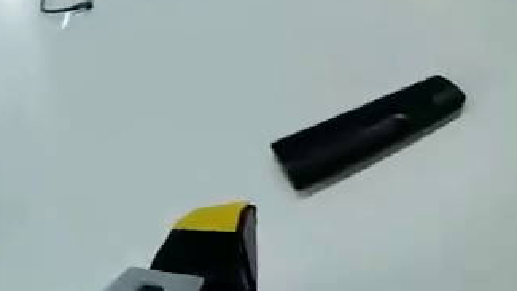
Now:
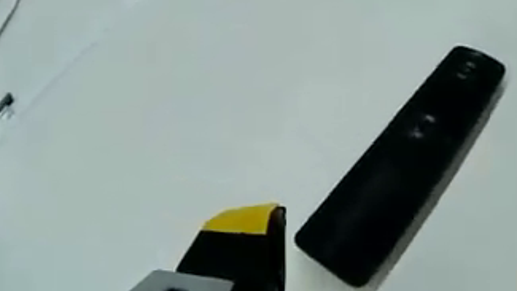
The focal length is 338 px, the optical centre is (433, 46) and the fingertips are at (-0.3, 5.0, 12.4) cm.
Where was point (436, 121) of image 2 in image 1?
[405, 119]
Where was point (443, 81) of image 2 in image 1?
[414, 93]
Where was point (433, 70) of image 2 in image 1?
[411, 85]
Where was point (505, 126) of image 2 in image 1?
[449, 139]
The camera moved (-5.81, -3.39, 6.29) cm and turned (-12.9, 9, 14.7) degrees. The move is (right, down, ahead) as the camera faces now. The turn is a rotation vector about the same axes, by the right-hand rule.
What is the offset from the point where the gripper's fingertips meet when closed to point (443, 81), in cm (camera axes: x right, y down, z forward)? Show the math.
Match in image 1: (414, 93)
Lens distortion: small
With the camera's turn undone = (414, 93) rotated by (12.9, -9, -14.7) degrees = (364, 28)
Parallax in x = 364 - 443 = -79 px
Pixels from centre = 364 - 433 = -69 px
Depth = (focal length * move right - pixels from centre * move ahead) / parallax = (338 * (-5.81) - (-69) * 6.29) / (-79) = (-1963.78 - (-434.01)) / (-79) = -1529.77 / (-79) = 19.4 cm
Right of the camera = (x - centre x) * depth / focal length = (443 - 433) * 19.4 / 338 = 0.6 cm
Down from the camera = (y - centre y) * depth / focal length = (81 - 46) * 19.4 / 338 = 2.0 cm
From the fingertips = (right, down, depth) - fingertips = (0.6, 2.0, 19.4) - (-0.3, 5.0, 12.4) = (0.9, -3.0, 7.0) cm
Between the fingers? no
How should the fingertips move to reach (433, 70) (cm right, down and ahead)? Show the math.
Match in image 1: (411, 85)
Lens distortion: small
With the camera's turn undone = (411, 85) rotated by (12.9, -9, -14.7) degrees = (358, 21)
Parallax in x = 358 - 433 = -75 px
Pixels from centre = 358 - 433 = -75 px
Depth = (focal length * move right - pixels from centre * move ahead) / parallax = (338 * (-5.81) - (-75) * 6.29) / (-75) = (-1963.78 - (-471.75)) / (-75) = -1492.03 / (-75) = 19.9 cm
Right of the camera = (x - centre x) * depth / focal length = (433 - 433) * 19.9 / 338 = 0.0 cm
Down from the camera = (y - centre y) * depth / focal length = (70 - 46) * 19.9 / 338 = 1.4 cm
From the fingertips = (right, down, depth) - fingertips = (0.0, 1.4, 19.9) - (-0.3, 5.0, 12.4) = (0.3, -3.6, 7.5) cm
Between the fingers? no
